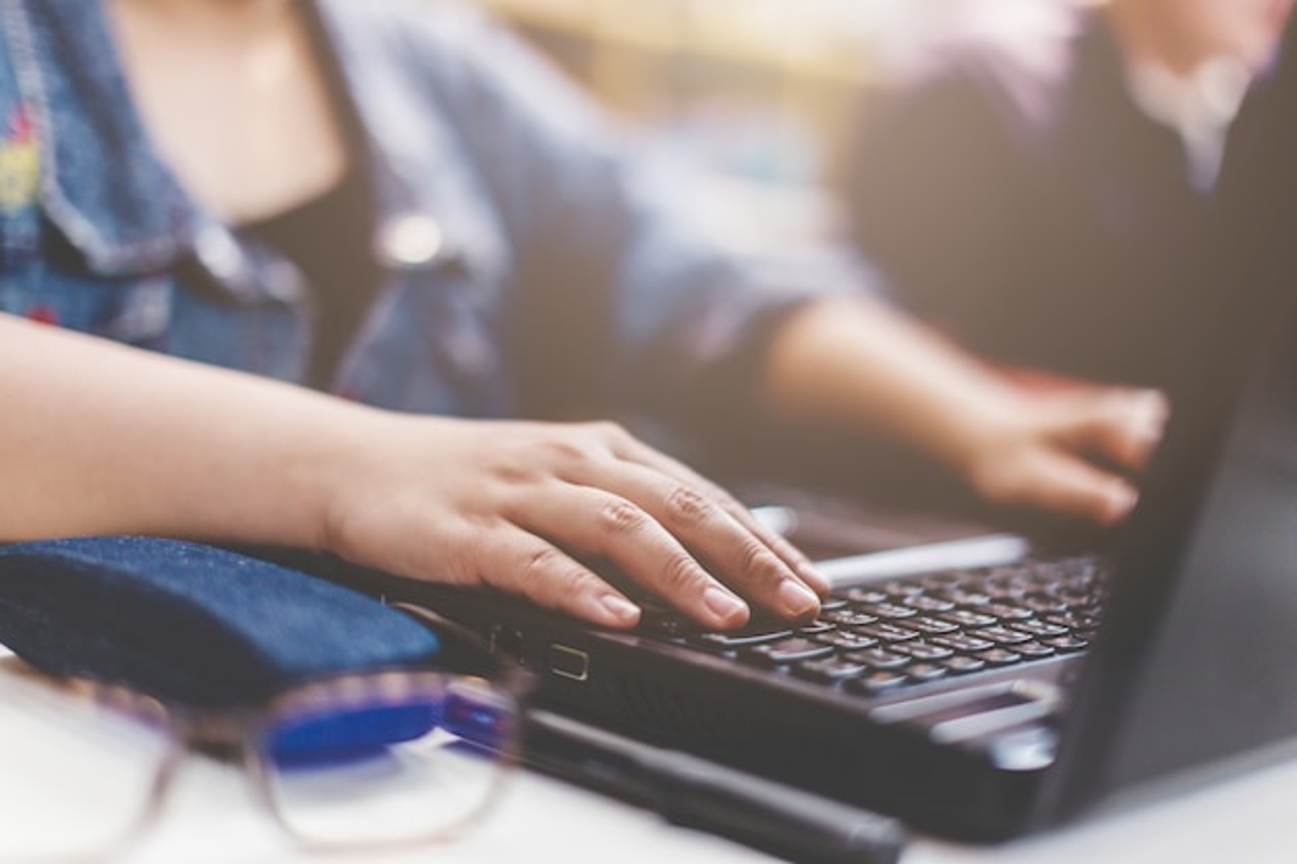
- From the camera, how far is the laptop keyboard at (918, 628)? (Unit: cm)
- 74.1 centimetres
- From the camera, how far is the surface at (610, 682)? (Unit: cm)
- 70.6 centimetres
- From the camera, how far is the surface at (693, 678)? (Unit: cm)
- 68.6 centimetres
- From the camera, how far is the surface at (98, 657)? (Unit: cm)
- 68.1 centimetres
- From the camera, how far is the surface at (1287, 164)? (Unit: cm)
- 61.7 centimetres
